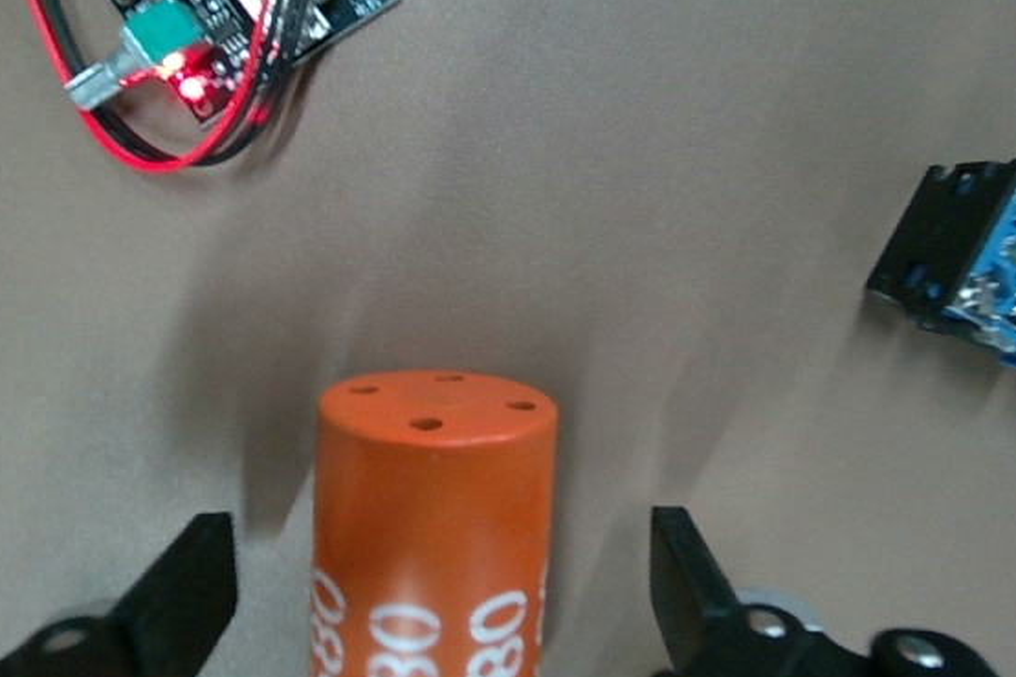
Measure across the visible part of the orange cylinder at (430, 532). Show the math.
Real size ≈ 4.3 cm
Edge pixels: (315, 527), (549, 538)
Size in the image = √((549 − 315)² + (538 − 527)²) = 234 px
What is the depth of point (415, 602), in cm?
11.9
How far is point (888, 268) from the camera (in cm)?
16.1
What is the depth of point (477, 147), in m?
0.154
